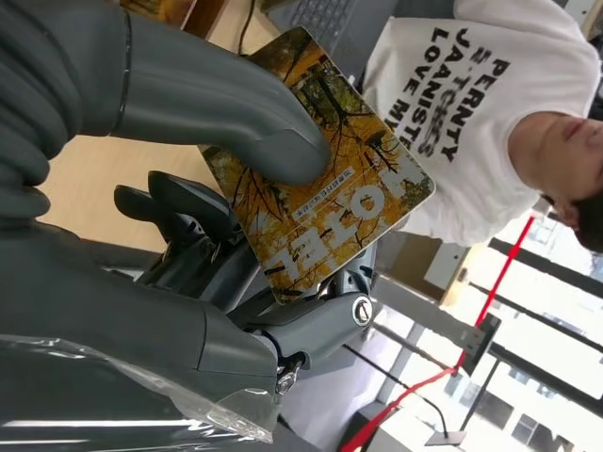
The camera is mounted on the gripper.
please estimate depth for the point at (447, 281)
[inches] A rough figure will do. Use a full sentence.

The depth of the point at (447, 281) is 93 in.

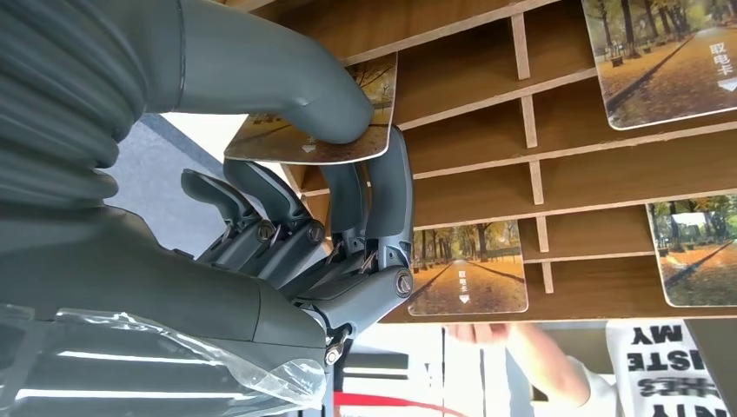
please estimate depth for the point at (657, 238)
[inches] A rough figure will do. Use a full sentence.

The depth of the point at (657, 238) is 6 in.

